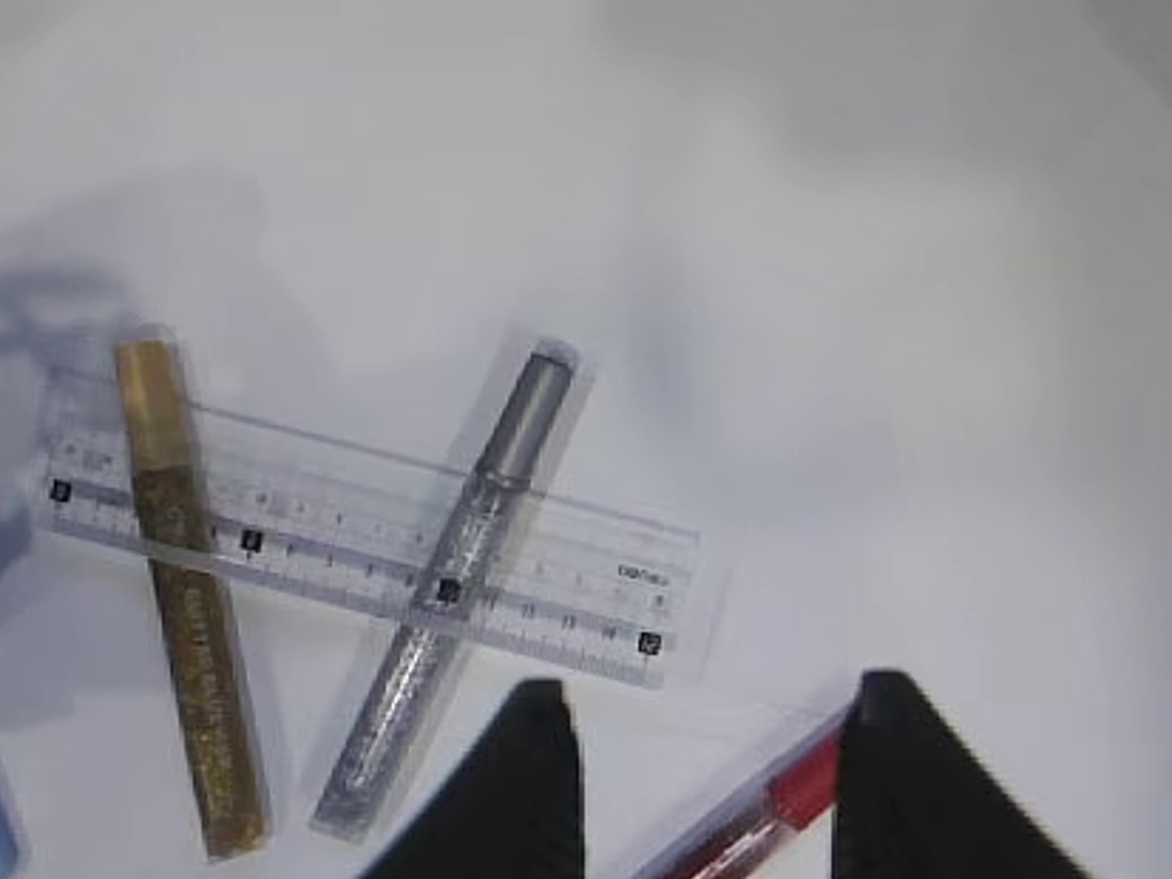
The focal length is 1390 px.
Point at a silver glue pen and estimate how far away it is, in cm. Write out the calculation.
Pixel: (415, 662)
Edges: (339, 835), (558, 346)
Apparent size = sqrt((558 - 339)^2 + (835 - 346)^2) = 536 px
Actual size: about 13.4 cm
Distance = focal length * actual size / apparent size = 1390 * 13.4 / 536 = 34.8 cm
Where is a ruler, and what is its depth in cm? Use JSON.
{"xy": [327, 520], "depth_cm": 34.6}
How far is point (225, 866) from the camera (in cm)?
36.1
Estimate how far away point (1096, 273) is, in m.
0.329
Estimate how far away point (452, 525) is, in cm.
33.8
